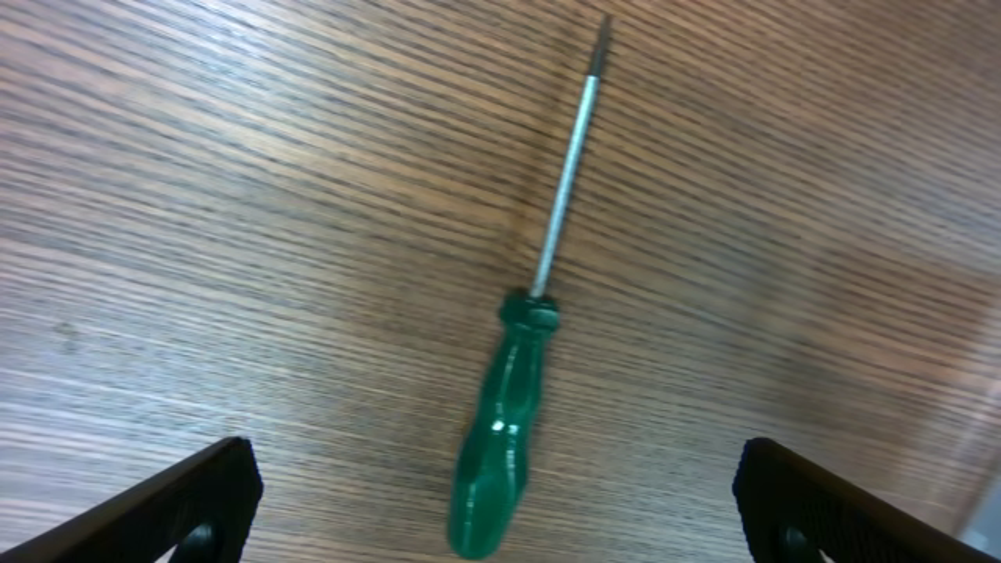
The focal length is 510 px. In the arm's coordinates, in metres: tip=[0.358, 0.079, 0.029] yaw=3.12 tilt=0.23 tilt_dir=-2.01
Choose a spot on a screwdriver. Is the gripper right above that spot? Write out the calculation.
Screwdriver: at (491, 466)
Spot straight below the gripper: (486, 392)
Offset right in the picture ~ 0.000 m
Offset up in the picture ~ -0.019 m
Picture right, in the arm's axes = (cos(yaw), sin(yaw)) = (cos(3.12), sin(3.12)) = (-1.000, 0.022)
Picture up, in the arm's axes = (-sin(yaw), cos(yaw)) = (-0.022, -1.000)
Move = offset right * picture right + offset up * picture up = 0.000 * (-1.000, 0.022) + (-0.019) * (-0.022, -1.000) = (0.000, 0.019) m
Target = tip + move = (0.358, 0.079) + (0.000, 0.019) = (0.358, 0.098) m
Distance to move = sqrt(0.000**2 + 0.019**2) = 0.019 m
Lined up (within 0.02 m)? 0.019 < 0.02, so yes
